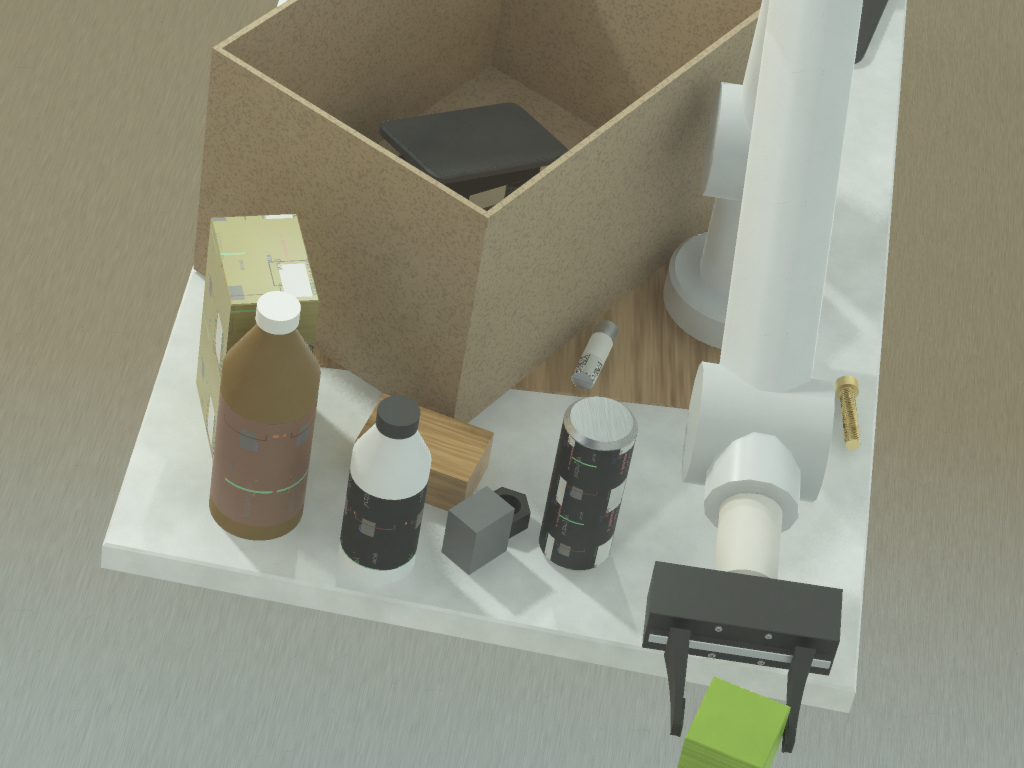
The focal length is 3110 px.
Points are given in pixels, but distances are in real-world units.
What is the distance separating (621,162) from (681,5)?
8.59 inches

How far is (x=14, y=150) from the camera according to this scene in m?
3.928

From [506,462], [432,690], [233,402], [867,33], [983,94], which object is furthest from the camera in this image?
[983,94]

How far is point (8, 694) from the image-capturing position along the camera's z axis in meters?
3.299

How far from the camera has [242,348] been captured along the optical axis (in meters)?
2.156

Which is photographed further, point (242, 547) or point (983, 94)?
point (983, 94)

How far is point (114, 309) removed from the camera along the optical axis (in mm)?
3745

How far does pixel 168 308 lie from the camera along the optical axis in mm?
3759

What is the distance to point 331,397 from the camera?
2.365 meters

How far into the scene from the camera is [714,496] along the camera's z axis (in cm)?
217.5

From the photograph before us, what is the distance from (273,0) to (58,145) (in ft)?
1.415

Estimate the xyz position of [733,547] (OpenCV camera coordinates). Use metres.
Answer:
(0.152, 0.112, 2.136)

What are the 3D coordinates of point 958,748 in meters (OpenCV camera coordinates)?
(0.491, 0.401, 3.425)

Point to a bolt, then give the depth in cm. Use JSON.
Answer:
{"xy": [849, 409], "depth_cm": 241.1}

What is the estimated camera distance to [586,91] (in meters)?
2.617

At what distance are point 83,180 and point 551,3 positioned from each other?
1434 millimetres

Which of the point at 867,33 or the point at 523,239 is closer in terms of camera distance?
the point at 523,239

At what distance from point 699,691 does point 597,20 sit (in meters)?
1.085

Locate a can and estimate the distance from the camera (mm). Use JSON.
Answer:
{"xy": [587, 483], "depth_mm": 2201}
